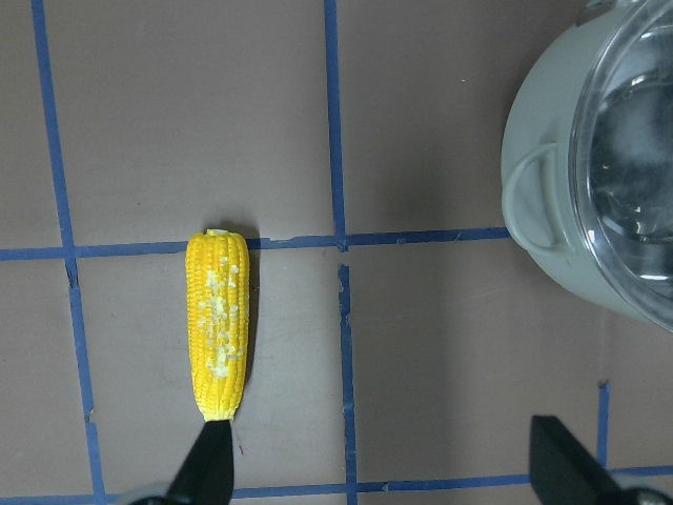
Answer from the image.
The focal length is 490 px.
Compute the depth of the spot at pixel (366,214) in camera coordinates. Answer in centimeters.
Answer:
42.4
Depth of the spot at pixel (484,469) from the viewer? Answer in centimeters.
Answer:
46.2
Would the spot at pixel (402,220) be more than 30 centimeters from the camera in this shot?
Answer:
Yes
